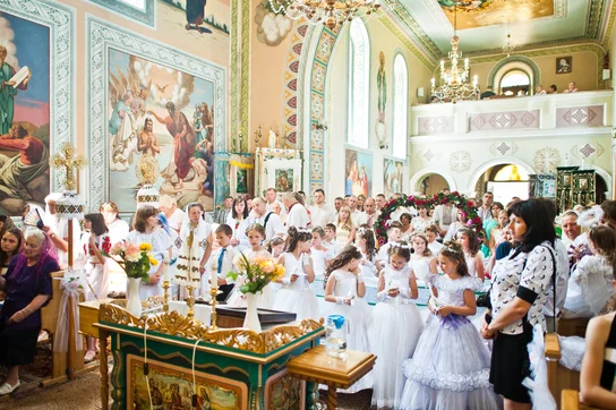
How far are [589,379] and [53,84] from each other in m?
8.74

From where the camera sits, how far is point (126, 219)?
30.7 ft

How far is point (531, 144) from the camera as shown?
17983mm

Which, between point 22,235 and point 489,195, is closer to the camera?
point 22,235

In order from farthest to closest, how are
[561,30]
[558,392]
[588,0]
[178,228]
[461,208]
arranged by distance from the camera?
[561,30]
[588,0]
[178,228]
[461,208]
[558,392]

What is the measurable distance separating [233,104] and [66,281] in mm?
8184

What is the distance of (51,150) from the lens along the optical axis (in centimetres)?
796

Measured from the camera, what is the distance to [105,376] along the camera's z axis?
12.1ft

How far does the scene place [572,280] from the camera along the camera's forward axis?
3899 mm

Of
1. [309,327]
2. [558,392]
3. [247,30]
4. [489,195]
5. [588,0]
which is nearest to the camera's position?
[558,392]

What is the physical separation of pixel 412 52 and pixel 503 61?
478 centimetres

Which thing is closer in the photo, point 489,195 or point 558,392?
point 558,392

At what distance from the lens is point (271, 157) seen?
1181 centimetres

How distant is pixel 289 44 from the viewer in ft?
40.8

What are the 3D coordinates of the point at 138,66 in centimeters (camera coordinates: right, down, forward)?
(-353, -289, 956)

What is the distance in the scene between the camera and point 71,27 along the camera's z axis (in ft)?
27.1

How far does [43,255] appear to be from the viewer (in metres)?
4.80

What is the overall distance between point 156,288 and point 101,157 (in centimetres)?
446

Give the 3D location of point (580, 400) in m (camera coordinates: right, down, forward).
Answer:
(1.23, 0.88, 2.00)

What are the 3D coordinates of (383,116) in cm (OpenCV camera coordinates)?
(287, -338, 1724)

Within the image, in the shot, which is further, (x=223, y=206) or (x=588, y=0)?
(x=588, y=0)

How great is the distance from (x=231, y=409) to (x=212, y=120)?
9431 millimetres

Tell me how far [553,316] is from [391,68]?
16.3m
